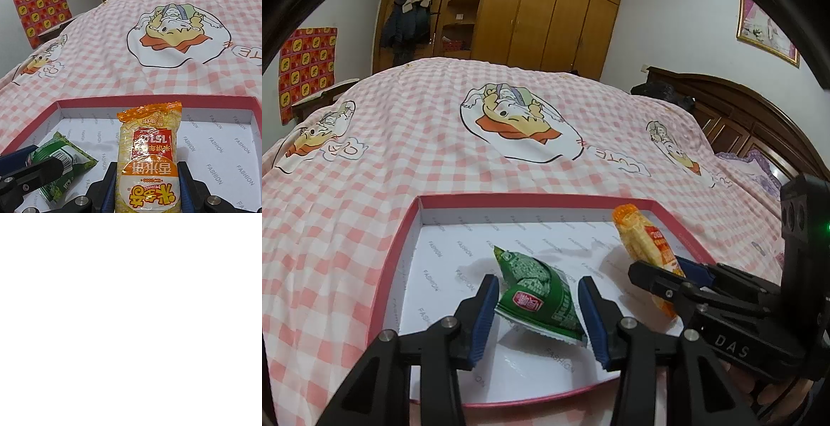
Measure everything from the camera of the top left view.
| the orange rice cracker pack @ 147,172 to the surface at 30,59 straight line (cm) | 77.3 |
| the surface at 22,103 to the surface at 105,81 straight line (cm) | 21.2 |
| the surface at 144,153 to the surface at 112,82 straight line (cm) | 23.5 |
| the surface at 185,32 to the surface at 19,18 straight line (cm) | 192.8 |
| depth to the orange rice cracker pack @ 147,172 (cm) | 9.6 |
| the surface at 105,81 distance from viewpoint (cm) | 33.7 |
